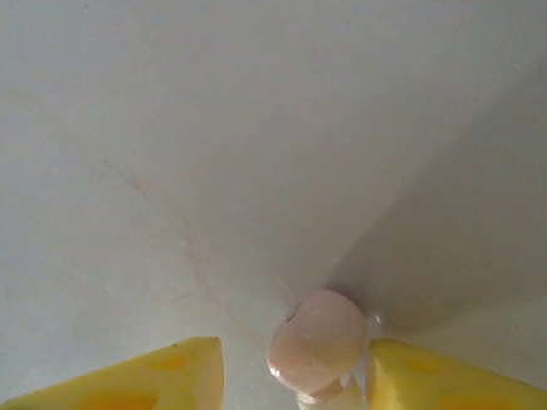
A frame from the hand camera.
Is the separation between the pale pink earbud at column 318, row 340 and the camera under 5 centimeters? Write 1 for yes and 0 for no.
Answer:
0
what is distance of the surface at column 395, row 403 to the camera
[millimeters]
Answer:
73 millimeters
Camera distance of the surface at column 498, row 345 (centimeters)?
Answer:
8.5 centimeters
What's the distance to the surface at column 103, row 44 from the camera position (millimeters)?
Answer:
96 millimeters
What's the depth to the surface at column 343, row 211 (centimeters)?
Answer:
8.8 centimeters
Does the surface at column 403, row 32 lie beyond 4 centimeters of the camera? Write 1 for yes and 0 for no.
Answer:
1
